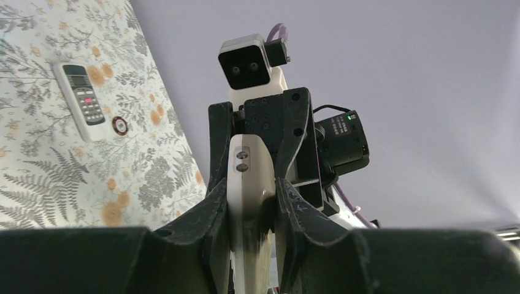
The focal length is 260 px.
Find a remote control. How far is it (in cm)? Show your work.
Position in the image: (71, 73)
Edges: (66, 63), (98, 140)
Span in the image = √((98 − 66)² + (140 − 63)²) = 83 px
True span ≈ 13.3 cm
Distance from the camera = focal length × true span / span in the image = 260 × 13.3 / 83 = 41.7 cm
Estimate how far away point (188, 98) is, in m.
0.78
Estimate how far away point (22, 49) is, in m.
0.38
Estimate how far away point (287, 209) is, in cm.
9.6
